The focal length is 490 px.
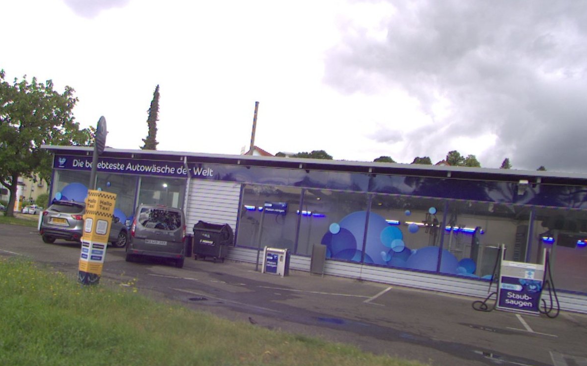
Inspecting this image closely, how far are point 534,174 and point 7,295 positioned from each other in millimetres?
14962

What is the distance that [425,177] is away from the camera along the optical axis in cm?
1743

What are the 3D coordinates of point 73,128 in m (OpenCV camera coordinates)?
(-15.56, -3.77, 33.39)

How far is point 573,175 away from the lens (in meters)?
15.6

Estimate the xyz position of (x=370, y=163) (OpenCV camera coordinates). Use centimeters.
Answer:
(256, -60, 1730)

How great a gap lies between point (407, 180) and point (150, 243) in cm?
908

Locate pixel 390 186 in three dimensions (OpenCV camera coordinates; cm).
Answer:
(330, 16, 1773)

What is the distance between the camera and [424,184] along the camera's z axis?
17414 millimetres

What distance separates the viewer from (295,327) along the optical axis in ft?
24.3

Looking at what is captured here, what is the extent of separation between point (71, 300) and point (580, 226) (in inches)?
707

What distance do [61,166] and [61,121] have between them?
14068 mm

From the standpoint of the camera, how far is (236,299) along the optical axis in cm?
995

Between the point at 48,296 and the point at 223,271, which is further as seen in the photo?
the point at 223,271

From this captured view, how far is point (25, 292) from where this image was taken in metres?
5.80

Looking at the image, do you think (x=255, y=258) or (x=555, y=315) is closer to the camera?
(x=555, y=315)

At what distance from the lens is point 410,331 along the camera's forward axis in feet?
29.1

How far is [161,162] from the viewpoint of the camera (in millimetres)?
20653

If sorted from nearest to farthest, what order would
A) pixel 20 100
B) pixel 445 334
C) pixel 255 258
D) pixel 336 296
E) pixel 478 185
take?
pixel 445 334 < pixel 336 296 < pixel 478 185 < pixel 255 258 < pixel 20 100

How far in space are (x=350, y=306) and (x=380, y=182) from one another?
7400 millimetres

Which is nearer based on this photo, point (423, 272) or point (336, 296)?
point (336, 296)

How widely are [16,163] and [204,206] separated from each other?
15.8 metres

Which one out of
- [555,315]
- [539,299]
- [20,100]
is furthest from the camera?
[20,100]

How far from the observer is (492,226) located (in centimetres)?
2115
